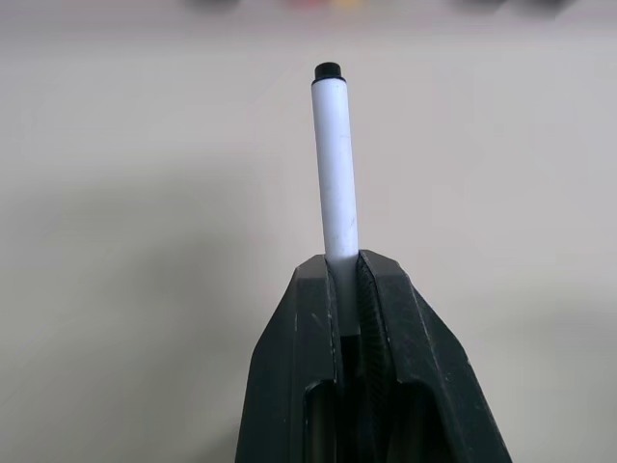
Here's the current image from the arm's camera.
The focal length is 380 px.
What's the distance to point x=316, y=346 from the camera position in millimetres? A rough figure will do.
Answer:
approx. 62 millimetres
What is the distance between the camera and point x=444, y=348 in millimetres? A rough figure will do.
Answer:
approx. 62 millimetres
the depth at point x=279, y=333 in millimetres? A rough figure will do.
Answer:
approx. 67 millimetres
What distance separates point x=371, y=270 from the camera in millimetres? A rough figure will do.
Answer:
approx. 79 millimetres
